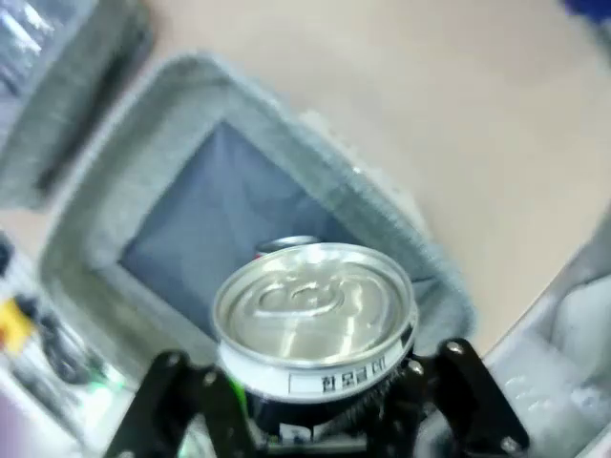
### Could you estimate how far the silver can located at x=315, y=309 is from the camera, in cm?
10.5 cm

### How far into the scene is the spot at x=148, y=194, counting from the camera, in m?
0.269 m

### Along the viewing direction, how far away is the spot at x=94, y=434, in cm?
36.5 cm

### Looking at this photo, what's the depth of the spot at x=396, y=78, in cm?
26.5 cm

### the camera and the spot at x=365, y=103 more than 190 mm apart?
Yes

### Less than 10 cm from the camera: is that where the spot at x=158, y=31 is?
No

